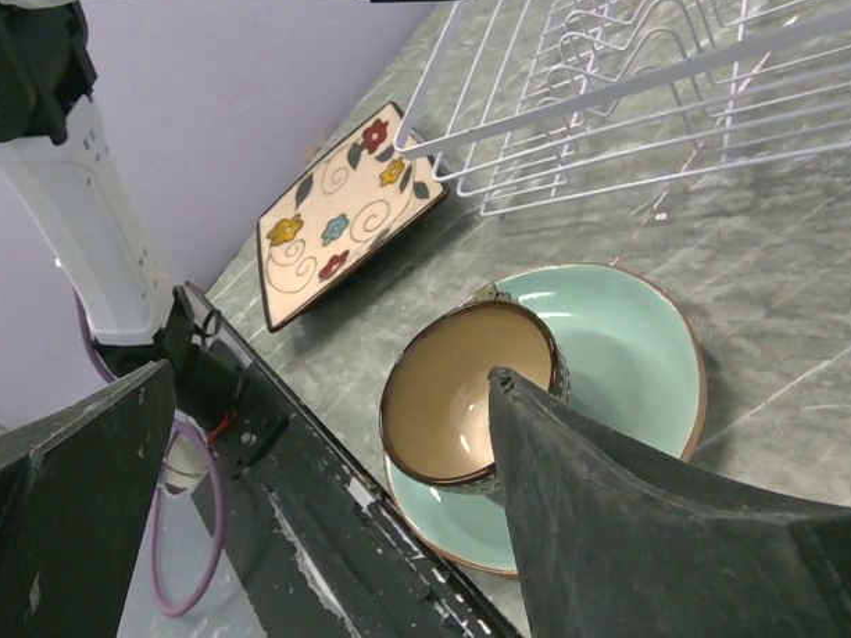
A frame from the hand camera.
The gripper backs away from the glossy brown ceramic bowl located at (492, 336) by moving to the left.
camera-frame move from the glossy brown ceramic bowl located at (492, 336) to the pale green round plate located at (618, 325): 2.9 in right, 0.3 in up and 0.2 in back
